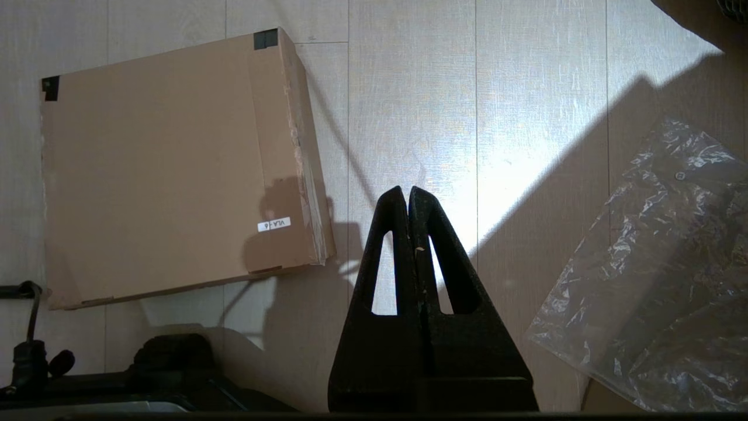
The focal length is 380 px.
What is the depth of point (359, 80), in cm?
58.8
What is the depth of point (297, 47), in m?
0.60
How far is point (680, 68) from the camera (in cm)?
55.1
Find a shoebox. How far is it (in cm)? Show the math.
Position in the image: (169, 169)
Opposite edges: (152, 55), (195, 286)
Apparent size = sqrt((195 - 152)**2 + (286 - 55)**2) = 235 px
True size ~ 29.9 cm
Depth = focal length * true size / apparent size = 380 * 29.9 / 235 = 48.3 cm
